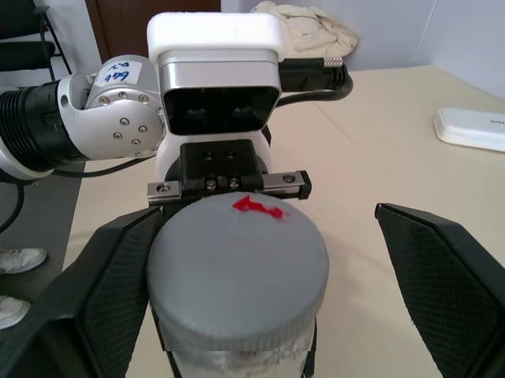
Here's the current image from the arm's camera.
1. To grasp the grey lid, what opening width is needed? Reply in plain English.
Probably around 47 millimetres.
2. Camera-to-grey lid range? Reply in plain English.
Maybe 77 millimetres.
